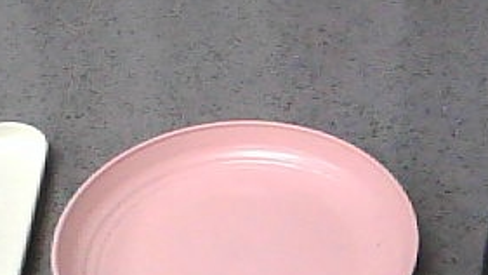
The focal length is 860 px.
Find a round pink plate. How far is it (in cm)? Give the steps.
Location: (235, 251)
Opposite edges: (52, 253), (415, 253)
Apparent size = 415 − 52 = 363 px
True size ≈ 19.0 cm
Distance = focal length × true size ÷ apparent size = 860 × 19.0 ÷ 363 = 45.0 cm
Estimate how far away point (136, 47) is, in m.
0.70
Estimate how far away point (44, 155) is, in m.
0.56
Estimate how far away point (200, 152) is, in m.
0.54
